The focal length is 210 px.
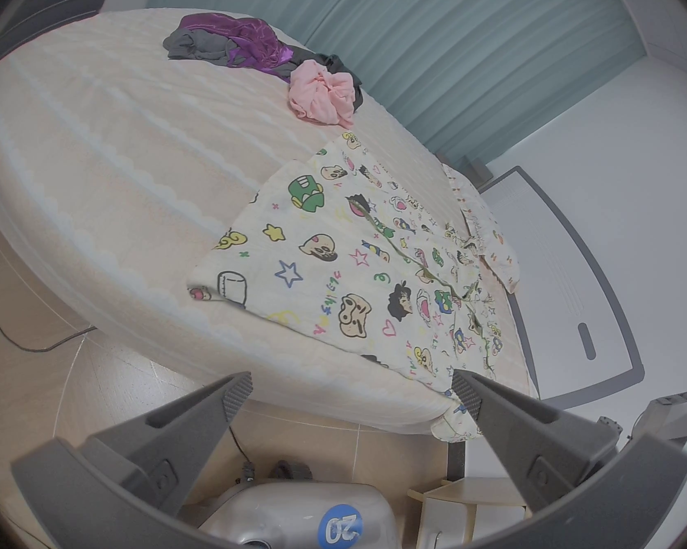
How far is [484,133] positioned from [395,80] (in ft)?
2.686

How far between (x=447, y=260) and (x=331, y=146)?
0.354 m

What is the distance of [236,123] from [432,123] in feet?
5.422

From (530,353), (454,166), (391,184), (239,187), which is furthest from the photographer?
(454,166)

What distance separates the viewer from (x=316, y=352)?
18.9 cm

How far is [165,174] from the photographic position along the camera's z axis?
15.5cm

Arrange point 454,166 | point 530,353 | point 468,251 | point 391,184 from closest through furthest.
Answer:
point 391,184 → point 468,251 → point 530,353 → point 454,166

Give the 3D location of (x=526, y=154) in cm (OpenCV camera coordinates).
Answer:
(135.6, -89.5, 111.6)

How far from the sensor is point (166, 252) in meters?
0.138

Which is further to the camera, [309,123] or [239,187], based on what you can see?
[309,123]

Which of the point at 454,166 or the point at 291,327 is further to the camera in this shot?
the point at 454,166

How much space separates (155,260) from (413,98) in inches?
68.92

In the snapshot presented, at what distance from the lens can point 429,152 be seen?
3.902 feet

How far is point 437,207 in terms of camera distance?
2.121 ft

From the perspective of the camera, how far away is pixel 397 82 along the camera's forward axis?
44.09 inches

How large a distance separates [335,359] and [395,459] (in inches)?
29.92

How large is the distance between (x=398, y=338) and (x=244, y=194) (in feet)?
0.788

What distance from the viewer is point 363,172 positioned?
1.300ft

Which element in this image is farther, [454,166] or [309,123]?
[454,166]

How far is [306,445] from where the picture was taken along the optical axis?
1.614ft

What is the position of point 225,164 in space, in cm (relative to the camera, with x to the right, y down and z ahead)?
(-13.4, -12.3, 20.5)

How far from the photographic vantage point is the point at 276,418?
0.488 metres

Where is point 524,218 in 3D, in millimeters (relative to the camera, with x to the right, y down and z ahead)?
(1042, -323, 957)
